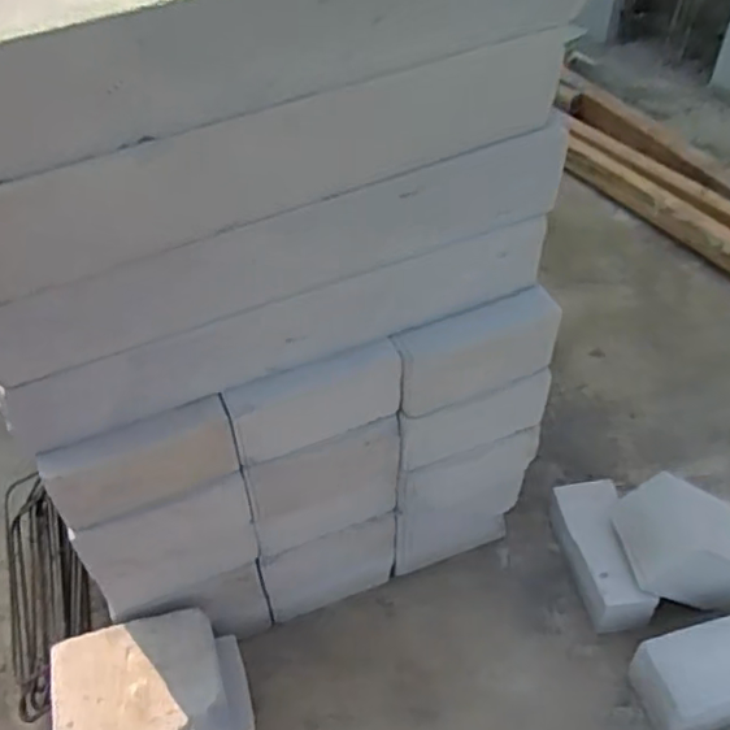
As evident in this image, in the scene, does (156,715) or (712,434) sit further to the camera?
(712,434)

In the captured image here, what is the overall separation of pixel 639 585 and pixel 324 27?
84.8 centimetres

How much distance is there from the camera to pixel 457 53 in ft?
2.222

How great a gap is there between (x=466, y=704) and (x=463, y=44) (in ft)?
2.838

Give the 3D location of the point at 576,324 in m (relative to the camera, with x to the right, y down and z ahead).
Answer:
(0.424, -0.082, 1.587)

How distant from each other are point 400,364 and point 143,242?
335 mm

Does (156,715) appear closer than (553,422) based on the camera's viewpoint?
Yes

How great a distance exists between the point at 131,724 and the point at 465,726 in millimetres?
464

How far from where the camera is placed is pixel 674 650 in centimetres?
105.1

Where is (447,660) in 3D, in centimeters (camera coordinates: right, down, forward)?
(11.9, 43.7, 112.5)

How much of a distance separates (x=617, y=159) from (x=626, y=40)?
819 millimetres

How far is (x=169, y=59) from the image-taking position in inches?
21.93

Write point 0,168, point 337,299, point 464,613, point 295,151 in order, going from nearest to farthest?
point 0,168 < point 295,151 < point 337,299 < point 464,613

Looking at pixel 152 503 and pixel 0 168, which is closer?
pixel 0 168

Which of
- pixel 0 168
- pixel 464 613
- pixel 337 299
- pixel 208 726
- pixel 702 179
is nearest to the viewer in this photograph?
pixel 0 168

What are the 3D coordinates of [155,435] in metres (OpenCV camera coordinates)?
(-0.214, 0.072, 0.752)

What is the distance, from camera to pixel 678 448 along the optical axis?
1.386 m

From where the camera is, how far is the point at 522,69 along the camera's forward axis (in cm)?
73.4

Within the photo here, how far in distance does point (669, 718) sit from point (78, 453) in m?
0.828

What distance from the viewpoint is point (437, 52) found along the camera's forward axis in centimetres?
66.3

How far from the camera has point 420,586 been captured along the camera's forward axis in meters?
1.200

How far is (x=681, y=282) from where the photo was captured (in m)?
1.724

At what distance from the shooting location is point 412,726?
3.471 ft
